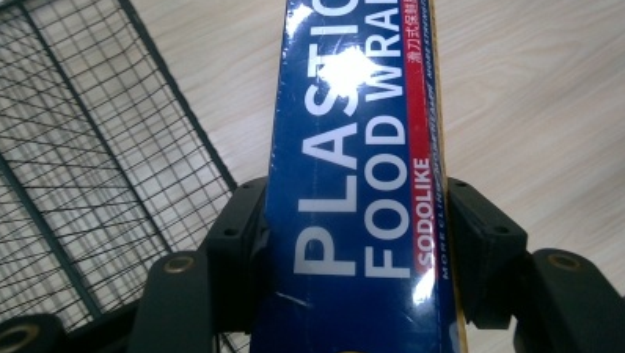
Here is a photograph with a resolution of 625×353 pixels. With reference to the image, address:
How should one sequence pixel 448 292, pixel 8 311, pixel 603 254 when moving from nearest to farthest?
1. pixel 448 292
2. pixel 8 311
3. pixel 603 254

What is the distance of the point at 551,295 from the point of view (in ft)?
0.191

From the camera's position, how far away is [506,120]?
32.3cm

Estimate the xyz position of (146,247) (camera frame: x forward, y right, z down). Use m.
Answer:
(0.284, -0.138, 0.059)

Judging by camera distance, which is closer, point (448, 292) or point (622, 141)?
point (448, 292)

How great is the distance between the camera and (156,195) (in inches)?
11.25

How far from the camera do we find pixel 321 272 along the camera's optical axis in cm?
8.0

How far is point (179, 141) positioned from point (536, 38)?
0.352 metres

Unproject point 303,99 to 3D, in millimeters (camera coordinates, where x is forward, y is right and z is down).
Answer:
(100, -2, -23)

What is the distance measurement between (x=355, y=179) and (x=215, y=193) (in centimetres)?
22.3

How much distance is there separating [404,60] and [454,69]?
0.254 meters

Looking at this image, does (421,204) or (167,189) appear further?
(167,189)

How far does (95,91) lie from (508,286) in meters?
0.320

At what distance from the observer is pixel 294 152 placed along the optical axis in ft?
0.307

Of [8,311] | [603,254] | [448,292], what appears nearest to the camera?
[448,292]

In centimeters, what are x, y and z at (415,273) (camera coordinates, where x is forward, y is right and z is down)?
(7.6, 2.3, 2.2)

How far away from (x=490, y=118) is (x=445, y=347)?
303mm

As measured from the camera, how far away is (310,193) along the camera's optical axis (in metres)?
0.088

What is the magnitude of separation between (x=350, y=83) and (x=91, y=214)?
0.269m

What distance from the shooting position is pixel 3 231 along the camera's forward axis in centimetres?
27.1

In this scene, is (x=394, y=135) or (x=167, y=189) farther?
(x=167, y=189)

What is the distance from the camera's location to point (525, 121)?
0.325 metres

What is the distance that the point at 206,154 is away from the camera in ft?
0.952
